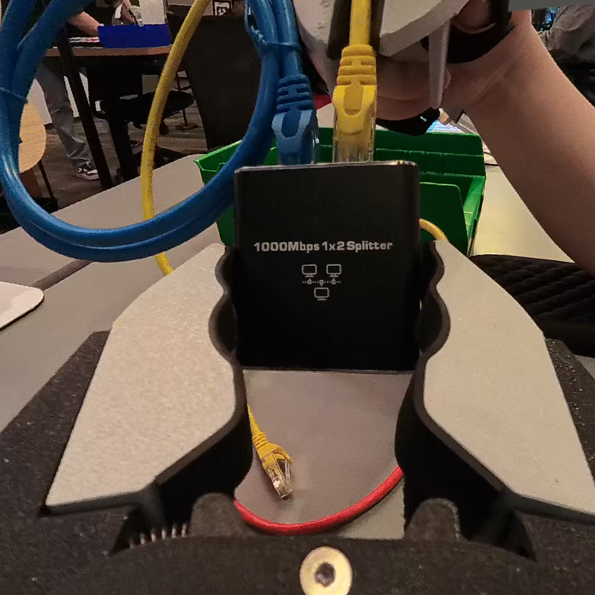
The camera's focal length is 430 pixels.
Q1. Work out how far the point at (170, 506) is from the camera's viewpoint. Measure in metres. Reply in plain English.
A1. I'd say 0.07 metres.

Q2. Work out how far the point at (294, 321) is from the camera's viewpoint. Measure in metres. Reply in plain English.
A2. I'd say 0.12 metres.

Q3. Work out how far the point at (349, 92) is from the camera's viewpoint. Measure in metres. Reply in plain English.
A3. I'd say 0.12 metres.

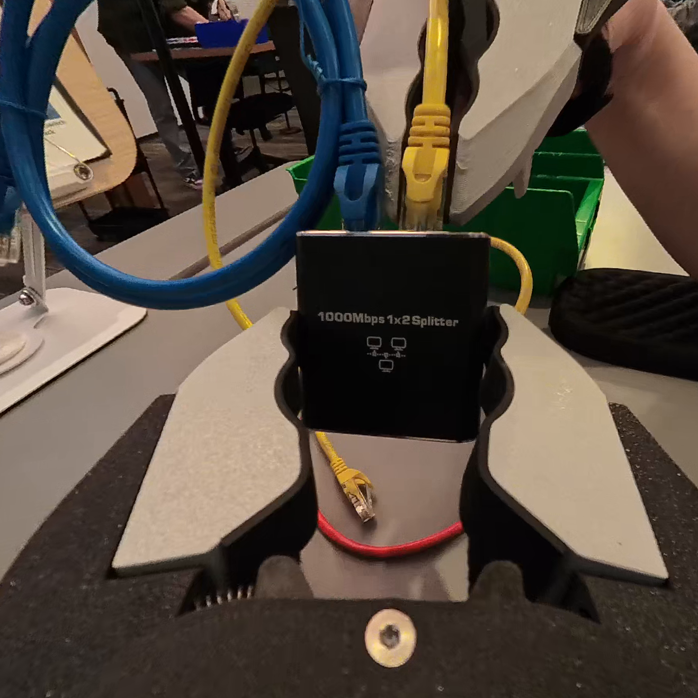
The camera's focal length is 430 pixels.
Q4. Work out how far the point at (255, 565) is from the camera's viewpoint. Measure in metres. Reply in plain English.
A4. I'd say 0.07 metres.

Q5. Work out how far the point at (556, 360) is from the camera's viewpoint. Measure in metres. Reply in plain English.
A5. I'd say 0.10 metres.

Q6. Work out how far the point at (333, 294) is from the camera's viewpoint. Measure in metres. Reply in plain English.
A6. I'd say 0.12 metres.

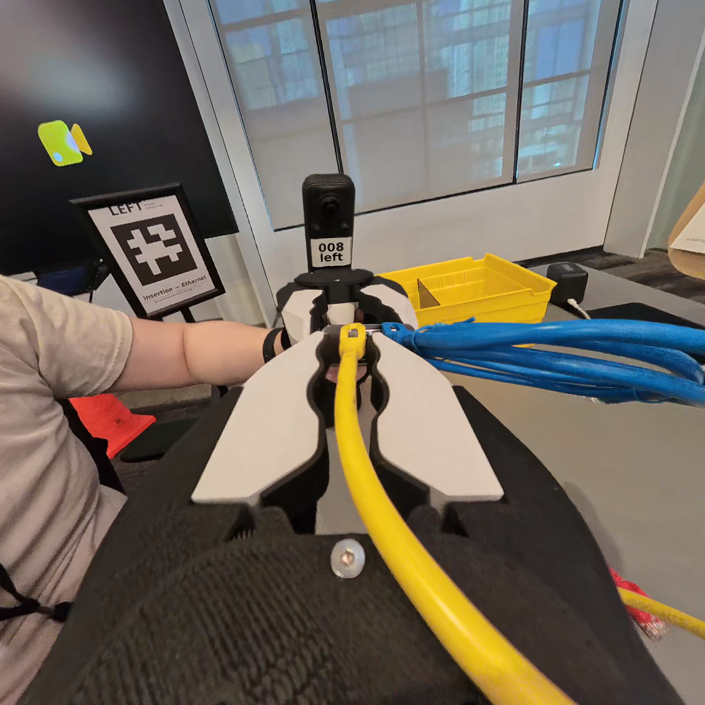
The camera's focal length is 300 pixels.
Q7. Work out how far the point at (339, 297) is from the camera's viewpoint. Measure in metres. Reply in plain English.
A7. I'd say 0.26 metres.

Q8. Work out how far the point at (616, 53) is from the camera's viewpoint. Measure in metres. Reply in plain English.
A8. I'd say 2.30 metres.

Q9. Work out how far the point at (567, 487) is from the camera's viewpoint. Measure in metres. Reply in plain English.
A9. I'd say 0.27 metres.

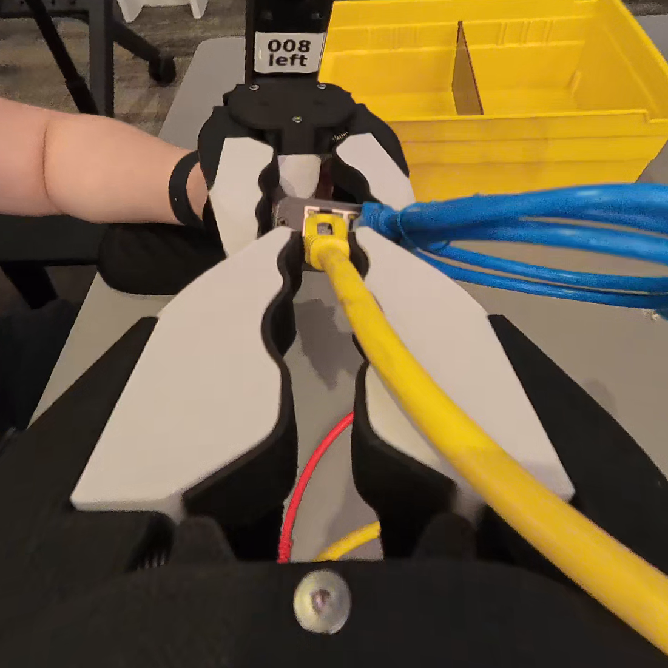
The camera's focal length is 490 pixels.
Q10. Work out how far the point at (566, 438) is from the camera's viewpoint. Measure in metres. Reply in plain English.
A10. I'd say 0.07 metres.

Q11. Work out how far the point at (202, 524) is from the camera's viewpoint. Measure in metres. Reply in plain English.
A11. I'd say 0.06 metres.

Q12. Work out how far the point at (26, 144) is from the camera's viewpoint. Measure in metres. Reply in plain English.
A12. I'd say 0.39 metres.

